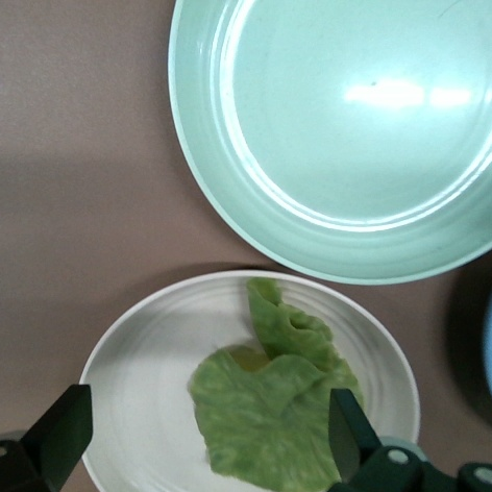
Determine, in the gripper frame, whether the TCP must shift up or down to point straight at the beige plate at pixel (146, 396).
Down

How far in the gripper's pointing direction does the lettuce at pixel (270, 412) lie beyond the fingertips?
Approximately 7.5 centimetres

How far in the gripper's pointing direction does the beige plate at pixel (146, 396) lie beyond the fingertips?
Approximately 8.3 centimetres

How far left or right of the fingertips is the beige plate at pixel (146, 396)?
4.6 centimetres left

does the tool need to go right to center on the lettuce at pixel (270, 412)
Yep

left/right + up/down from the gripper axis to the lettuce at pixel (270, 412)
3.0 centimetres right; 3.9 centimetres down

